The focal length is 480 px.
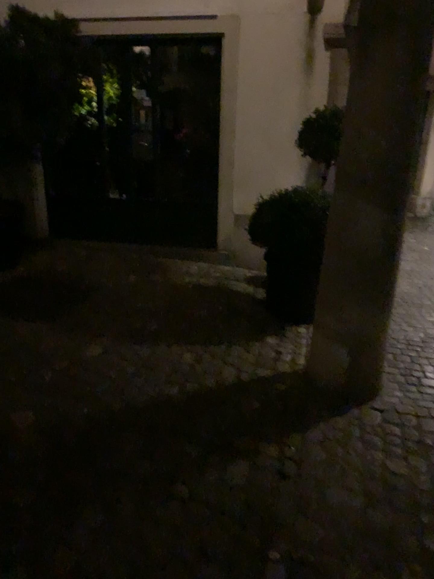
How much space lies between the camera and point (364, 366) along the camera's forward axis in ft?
8.43

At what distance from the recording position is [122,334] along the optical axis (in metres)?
3.24

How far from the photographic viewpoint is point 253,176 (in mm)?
4457

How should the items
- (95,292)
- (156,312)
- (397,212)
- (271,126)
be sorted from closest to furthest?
(397,212) → (156,312) → (95,292) → (271,126)

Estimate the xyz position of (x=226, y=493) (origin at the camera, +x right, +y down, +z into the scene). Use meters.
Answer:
(0.04, 0.85, 1.94)

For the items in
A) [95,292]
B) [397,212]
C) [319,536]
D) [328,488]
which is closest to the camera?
[319,536]

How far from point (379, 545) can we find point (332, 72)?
11.8ft

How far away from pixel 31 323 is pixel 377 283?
2.30 metres

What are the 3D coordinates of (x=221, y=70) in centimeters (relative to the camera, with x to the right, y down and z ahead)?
(5, -188, 425)

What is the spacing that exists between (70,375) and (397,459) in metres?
1.75

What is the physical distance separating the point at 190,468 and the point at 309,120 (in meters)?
2.87

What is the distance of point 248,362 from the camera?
301 centimetres

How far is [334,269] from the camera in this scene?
251 cm

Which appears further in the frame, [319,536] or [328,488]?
[328,488]

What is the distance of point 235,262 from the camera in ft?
15.6

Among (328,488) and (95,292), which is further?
(95,292)

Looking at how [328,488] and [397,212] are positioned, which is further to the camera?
[397,212]

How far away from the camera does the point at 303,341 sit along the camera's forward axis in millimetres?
3340

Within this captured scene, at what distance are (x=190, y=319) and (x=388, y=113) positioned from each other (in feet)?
6.44

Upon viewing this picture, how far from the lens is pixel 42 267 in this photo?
4422 mm

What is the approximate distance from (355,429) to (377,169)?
4.20 ft

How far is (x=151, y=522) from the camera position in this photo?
178 cm

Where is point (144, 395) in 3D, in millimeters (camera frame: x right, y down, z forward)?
(-380, 599, 2561)
